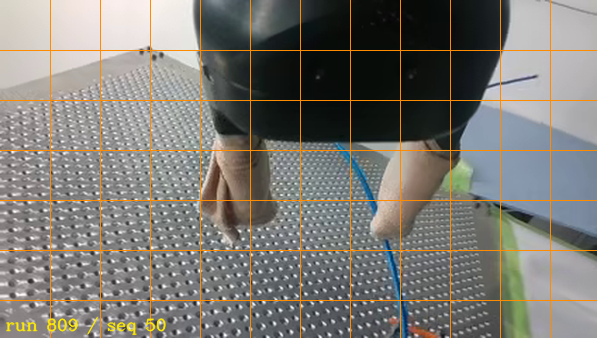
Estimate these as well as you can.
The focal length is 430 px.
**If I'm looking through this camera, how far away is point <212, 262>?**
Approximately 49.5cm

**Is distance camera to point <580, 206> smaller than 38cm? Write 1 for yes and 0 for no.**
0

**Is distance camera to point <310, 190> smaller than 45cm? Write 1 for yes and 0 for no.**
0

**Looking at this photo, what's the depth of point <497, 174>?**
Approximately 97.0cm

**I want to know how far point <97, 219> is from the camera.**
Approximately 49.2cm

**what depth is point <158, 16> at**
Approximately 138.1cm

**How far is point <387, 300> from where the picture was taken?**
Approximately 54.4cm

